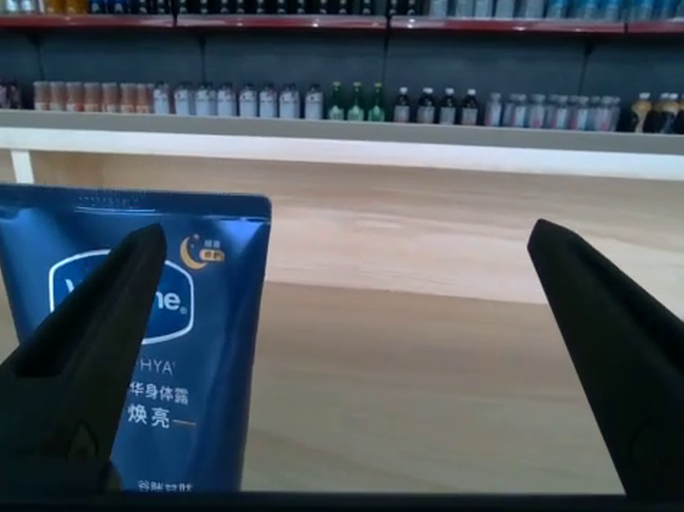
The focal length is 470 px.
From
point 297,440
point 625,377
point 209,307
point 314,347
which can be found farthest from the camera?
point 314,347

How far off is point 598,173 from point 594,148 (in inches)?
0.75

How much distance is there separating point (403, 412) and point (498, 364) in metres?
0.097

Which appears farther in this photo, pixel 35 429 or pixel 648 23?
pixel 648 23

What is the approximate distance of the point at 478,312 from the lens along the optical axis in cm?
43.6

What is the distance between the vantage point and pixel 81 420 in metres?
0.071

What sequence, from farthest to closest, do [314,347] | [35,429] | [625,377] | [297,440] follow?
[314,347] > [297,440] > [625,377] > [35,429]

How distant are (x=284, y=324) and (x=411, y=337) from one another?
0.108 metres

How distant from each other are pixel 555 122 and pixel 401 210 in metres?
1.438

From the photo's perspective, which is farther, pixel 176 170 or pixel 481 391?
pixel 176 170

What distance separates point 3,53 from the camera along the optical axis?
1937 mm

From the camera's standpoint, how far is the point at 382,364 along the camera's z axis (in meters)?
0.366

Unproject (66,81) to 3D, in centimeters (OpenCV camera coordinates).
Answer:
(-119.8, -76.4, 199.5)

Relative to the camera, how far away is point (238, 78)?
1.949 m

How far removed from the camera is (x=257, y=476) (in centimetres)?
26.6

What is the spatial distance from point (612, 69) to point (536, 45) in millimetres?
281

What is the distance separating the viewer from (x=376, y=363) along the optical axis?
0.365 meters

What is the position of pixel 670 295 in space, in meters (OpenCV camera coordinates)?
(0.292, 0.035, 0.435)

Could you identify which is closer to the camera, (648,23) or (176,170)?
(176,170)

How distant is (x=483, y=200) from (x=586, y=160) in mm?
99

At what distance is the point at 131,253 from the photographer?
99mm

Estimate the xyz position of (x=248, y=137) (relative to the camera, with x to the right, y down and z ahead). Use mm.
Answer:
(-67, -85, 336)

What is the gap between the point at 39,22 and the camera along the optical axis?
1690 millimetres
